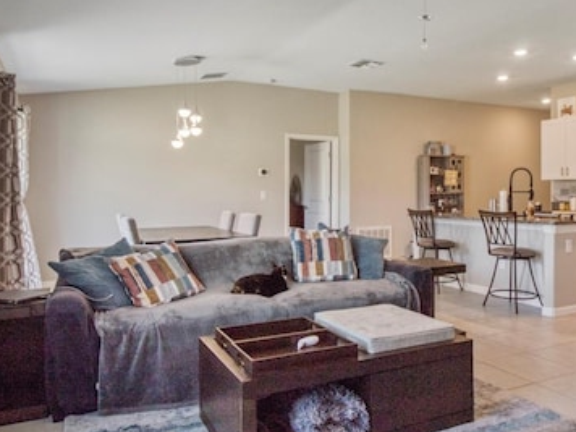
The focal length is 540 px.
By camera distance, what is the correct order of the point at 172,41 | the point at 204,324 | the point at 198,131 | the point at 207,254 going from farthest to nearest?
1. the point at 198,131
2. the point at 172,41
3. the point at 207,254
4. the point at 204,324

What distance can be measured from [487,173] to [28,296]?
7.19 m

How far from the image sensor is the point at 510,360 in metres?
3.51

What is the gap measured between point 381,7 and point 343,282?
2.15m

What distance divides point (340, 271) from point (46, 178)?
4033mm

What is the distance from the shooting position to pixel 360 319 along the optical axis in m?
2.64

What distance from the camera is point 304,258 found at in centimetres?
398

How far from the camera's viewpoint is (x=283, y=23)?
445cm

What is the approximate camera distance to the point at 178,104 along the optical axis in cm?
685

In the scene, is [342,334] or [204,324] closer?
[342,334]

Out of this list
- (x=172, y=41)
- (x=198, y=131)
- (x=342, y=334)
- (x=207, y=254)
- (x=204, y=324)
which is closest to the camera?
(x=342, y=334)

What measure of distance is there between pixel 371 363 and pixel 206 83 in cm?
536

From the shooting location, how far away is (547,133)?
6993 mm

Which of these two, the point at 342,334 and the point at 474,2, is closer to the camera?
the point at 342,334

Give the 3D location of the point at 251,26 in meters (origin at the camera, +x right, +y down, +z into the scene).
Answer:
(-0.29, -1.55, 4.45)

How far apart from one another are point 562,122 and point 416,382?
5691mm

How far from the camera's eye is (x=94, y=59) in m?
4.92

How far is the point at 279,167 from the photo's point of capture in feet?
24.0

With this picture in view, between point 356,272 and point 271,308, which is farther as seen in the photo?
point 356,272

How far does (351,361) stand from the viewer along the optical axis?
2.24 m

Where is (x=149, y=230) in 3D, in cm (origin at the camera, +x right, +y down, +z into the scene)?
(-148, 16, 592)

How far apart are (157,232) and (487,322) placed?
341 centimetres

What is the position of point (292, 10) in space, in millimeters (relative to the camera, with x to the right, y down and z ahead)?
(41, -1560, 4114)
